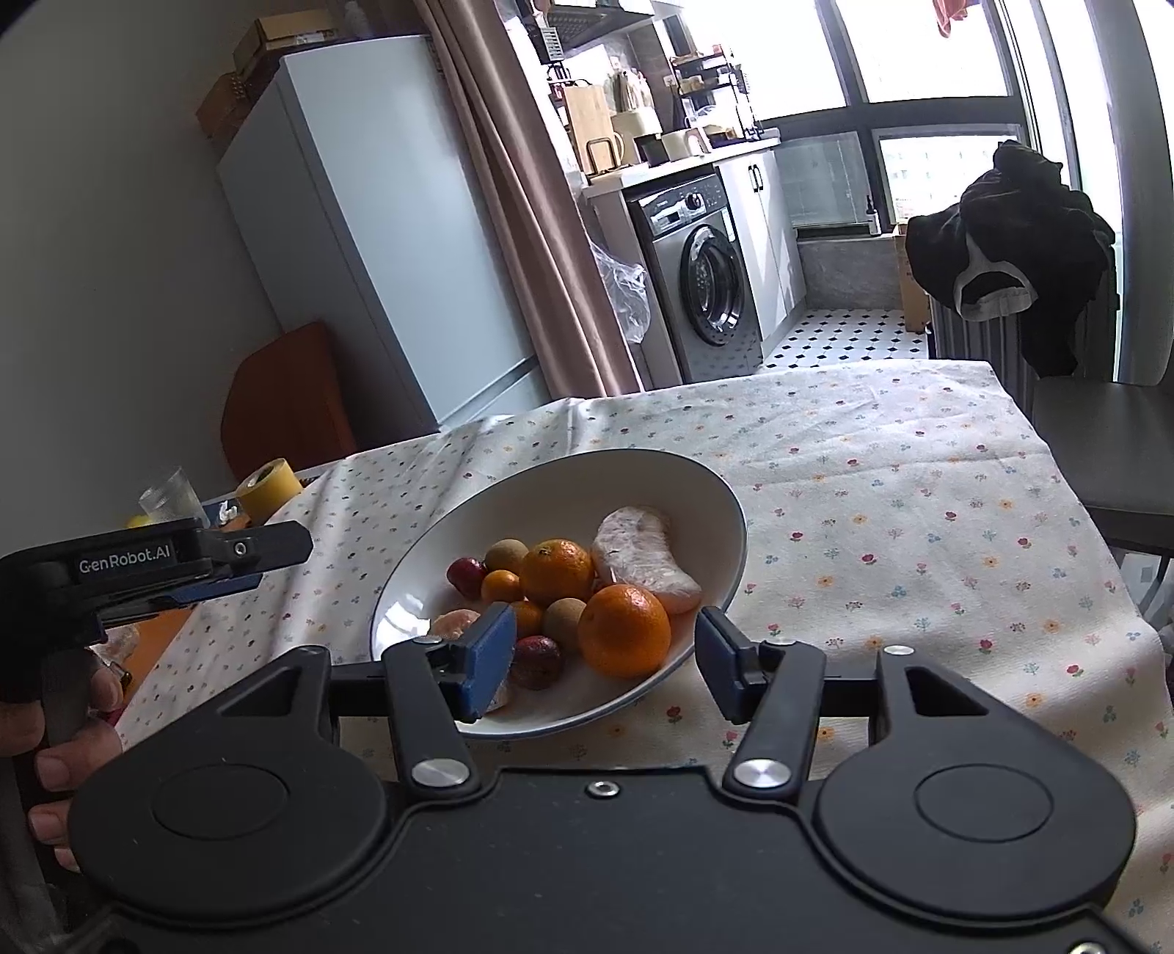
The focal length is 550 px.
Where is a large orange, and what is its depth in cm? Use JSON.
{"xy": [624, 630], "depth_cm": 22.2}
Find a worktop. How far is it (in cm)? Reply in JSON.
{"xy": [917, 514], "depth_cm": 26.4}
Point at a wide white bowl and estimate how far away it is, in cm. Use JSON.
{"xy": [715, 506], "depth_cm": 28.0}
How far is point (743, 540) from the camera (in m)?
0.24
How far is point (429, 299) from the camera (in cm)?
103.9
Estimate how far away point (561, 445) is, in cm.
46.4
